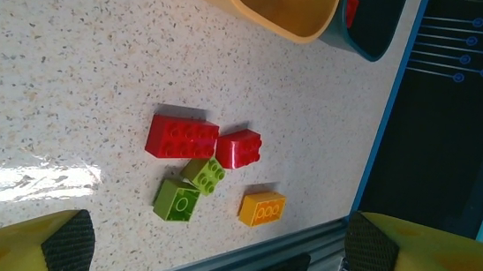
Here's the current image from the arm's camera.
If you cropped rows off the bottom of the photo one at a time, which of the orange brick @ (261, 207) or the small red brick @ (240, 147) would disappear first?
the orange brick
If the orange brick @ (261, 207) rolls and bumps the large red brick @ (182, 136), does the large red brick @ (182, 136) get pushed left or right as the camera sees it?
left
From the camera's spot, on which side of the large red brick @ (182, 136) should I tell someone to look for the orange brick @ (261, 207), left or right?
right
